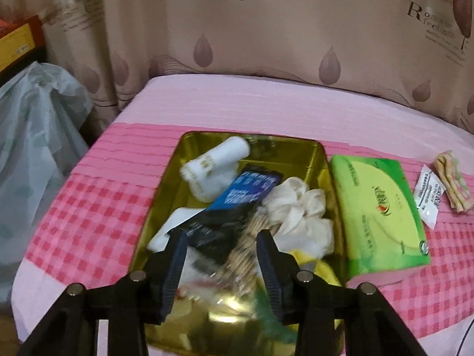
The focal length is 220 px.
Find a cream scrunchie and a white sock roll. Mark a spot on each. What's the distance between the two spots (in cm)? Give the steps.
Cream scrunchie: at (299, 211), depth: about 18.2 cm
White sock roll: at (212, 162), depth: about 21.3 cm
Difference in the image plane: about 9.0 cm
Depth difference = 21.3 - 18.2 = 3.1 cm
Straight-line distance = sqrt(difference in the image plane^2 + depth difference^2) = sqrt(9.0^2 + 3.1^2) = 9.5 cm
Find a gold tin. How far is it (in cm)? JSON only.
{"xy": [325, 162], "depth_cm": 21.7}
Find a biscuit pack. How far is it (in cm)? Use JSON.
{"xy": [246, 250], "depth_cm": 16.5}
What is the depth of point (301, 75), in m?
0.42
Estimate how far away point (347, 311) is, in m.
0.06
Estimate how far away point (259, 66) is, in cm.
43.2
